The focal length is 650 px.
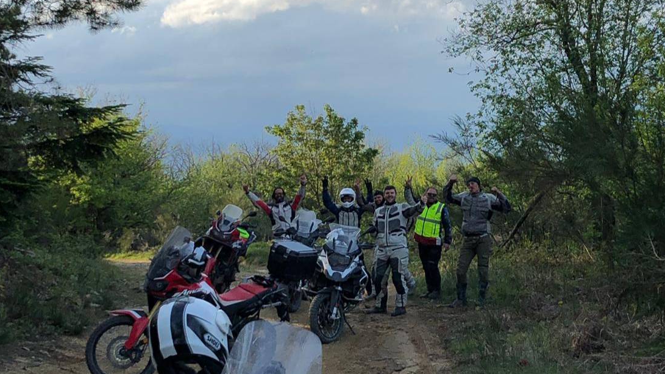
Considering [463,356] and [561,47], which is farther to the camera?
[561,47]

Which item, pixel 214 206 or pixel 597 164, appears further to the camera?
pixel 214 206

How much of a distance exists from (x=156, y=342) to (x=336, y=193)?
22845mm

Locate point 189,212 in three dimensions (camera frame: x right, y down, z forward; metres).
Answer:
(-7.35, 1.33, 33.29)

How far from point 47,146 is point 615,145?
412 inches

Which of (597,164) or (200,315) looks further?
(597,164)

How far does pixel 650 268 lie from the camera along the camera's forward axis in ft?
20.0

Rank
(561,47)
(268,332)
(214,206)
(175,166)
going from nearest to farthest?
(268,332), (561,47), (214,206), (175,166)

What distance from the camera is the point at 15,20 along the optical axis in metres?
9.08

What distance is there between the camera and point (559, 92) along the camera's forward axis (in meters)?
9.80

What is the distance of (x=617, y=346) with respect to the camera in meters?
6.64

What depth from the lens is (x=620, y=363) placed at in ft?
20.1

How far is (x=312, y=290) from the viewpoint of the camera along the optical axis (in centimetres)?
868

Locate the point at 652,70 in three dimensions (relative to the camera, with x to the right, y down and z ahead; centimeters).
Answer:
(602, -218, 1214)

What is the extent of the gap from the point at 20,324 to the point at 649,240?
7.25 metres

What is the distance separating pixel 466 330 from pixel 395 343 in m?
1.05

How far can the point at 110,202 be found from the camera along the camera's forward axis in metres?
27.6

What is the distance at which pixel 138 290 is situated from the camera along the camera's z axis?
12.2 metres

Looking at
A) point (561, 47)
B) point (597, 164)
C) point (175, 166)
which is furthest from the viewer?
point (175, 166)

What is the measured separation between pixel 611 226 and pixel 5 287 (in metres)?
8.06

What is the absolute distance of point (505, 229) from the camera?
15.4 meters

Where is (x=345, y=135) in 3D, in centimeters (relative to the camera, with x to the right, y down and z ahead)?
(54, -208, 2612)

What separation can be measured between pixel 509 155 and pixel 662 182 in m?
3.84
